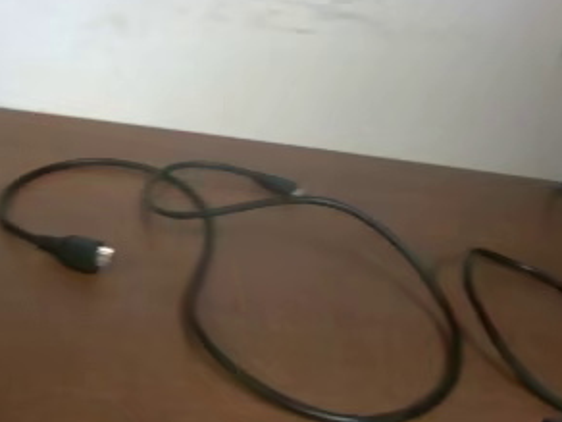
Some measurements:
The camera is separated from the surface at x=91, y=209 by 46.5 centimeters.
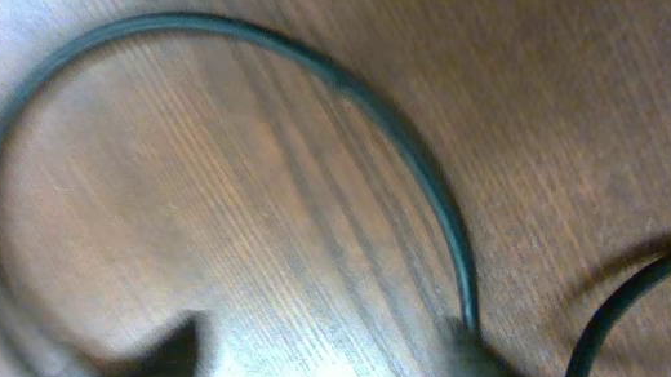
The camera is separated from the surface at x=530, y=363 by 14.3 centimeters.
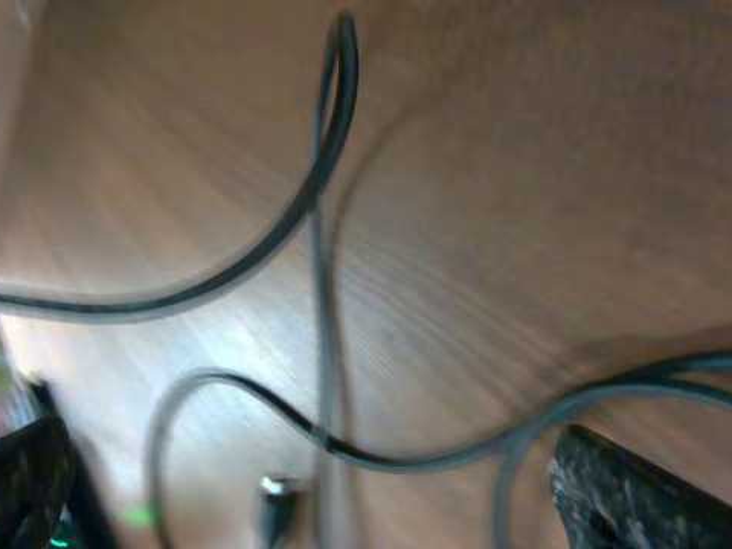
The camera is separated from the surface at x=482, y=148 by 22.5 centimeters.
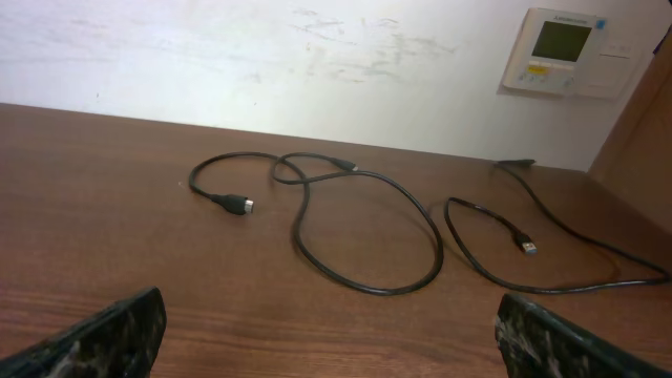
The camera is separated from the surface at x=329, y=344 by 27.3 centimeters.
